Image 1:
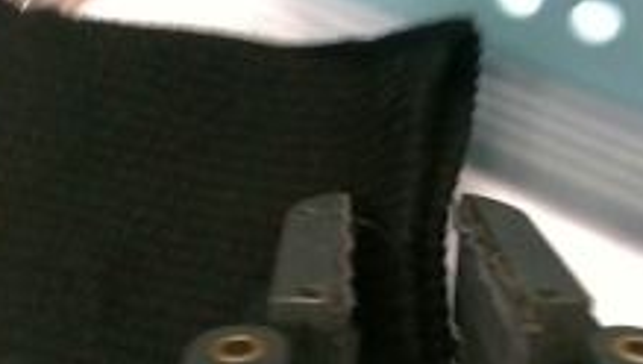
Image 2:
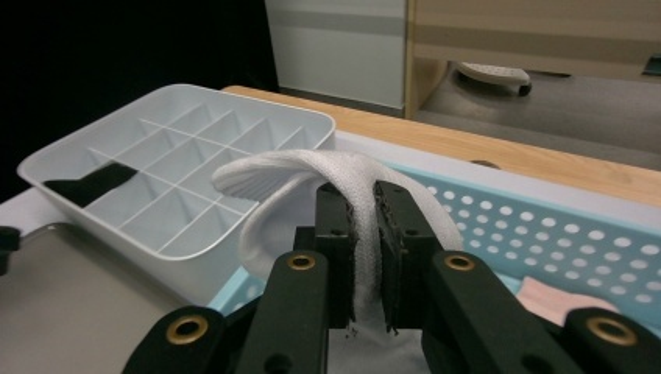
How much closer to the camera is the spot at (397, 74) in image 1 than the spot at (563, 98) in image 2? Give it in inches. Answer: 60.1 in
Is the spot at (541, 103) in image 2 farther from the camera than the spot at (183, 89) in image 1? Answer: Yes
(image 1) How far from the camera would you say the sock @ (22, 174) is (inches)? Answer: Approximately 4.5 in
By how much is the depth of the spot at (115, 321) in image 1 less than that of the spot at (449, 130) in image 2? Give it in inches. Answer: 16.4 in
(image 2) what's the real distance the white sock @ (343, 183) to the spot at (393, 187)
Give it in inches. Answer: Approximately 0.6 in
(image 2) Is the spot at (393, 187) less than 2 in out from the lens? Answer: No
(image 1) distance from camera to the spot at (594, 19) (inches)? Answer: Approximately 4.5 in
